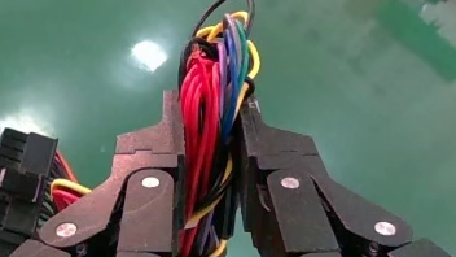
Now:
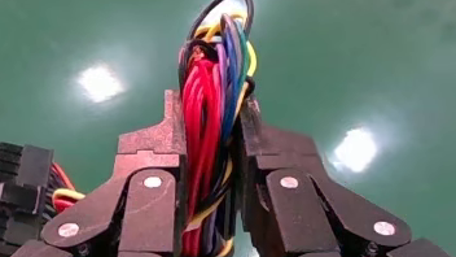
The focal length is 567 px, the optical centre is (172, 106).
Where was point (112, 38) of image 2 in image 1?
[18, 83]
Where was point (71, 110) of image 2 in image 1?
out of view
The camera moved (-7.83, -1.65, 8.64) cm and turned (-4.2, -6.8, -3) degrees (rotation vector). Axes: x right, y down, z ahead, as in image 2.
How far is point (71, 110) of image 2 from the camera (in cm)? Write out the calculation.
Match in image 1: out of view, so can't triangulate
Estimated depth ≈ 152.6 cm
